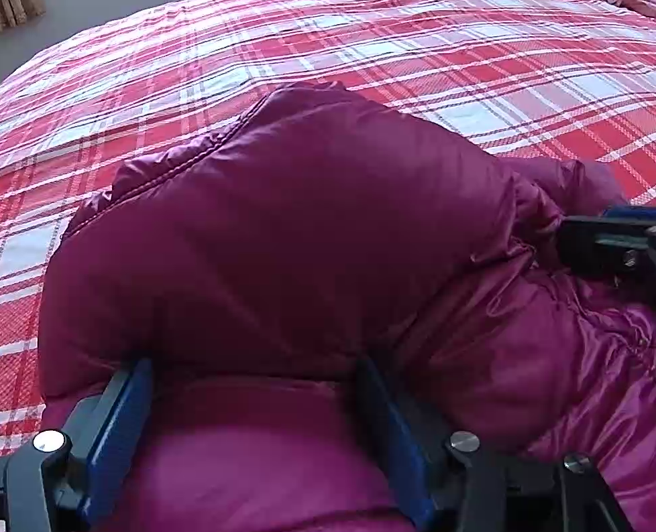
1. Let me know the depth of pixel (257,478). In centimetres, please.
Roughly 9.4 cm.
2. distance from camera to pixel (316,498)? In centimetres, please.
Roughly 9.1 cm.
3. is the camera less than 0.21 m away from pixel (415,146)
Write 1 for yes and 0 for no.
1
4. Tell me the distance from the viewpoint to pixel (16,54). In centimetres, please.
Roughly 136.2 cm.
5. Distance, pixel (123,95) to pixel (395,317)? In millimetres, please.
Roughly 413 mm.
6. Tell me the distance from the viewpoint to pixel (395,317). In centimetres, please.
Roughly 11.6 cm.
